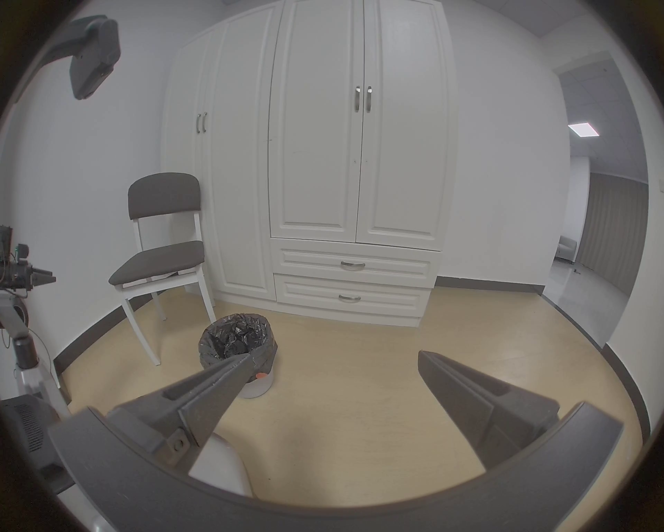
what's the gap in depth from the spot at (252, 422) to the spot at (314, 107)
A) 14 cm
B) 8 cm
A
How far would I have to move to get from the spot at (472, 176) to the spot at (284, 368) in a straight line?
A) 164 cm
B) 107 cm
A
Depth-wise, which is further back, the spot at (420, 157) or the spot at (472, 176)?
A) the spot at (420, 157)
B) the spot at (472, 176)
B
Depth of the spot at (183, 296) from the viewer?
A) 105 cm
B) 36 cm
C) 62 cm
A
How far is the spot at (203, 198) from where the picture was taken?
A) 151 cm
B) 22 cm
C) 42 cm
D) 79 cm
D
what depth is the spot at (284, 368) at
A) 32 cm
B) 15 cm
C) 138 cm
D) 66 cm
D
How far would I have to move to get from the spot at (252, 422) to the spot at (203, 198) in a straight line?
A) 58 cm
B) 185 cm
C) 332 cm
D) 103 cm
D
